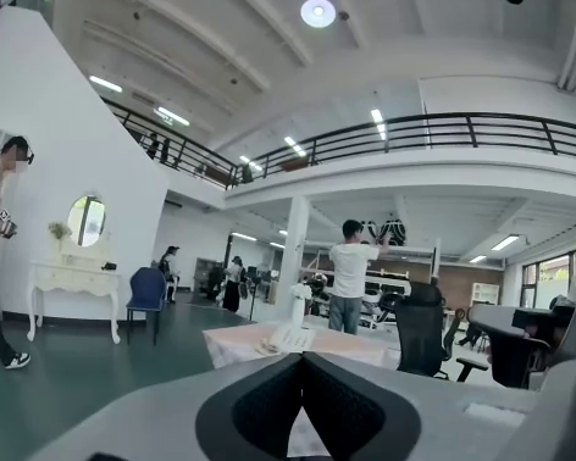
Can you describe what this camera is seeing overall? It's a wide, distorted view of a large white room with a railed upper level and long ceiling lights. Several people are around the room, including one in a white top standing with their back to the camera. There are chairs, tables and various pieces of equipment, with the dark gripper in the foreground.
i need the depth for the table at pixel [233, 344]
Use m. 0.65 m
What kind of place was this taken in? It was taken indoors, in a big open workspace with white walls and a dark green floor.
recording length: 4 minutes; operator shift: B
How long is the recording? The recording is 4 minutes long.
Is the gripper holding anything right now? No, the dark gripper at the bottom of the view doesn't appear to be holding anything.
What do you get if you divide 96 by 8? 12
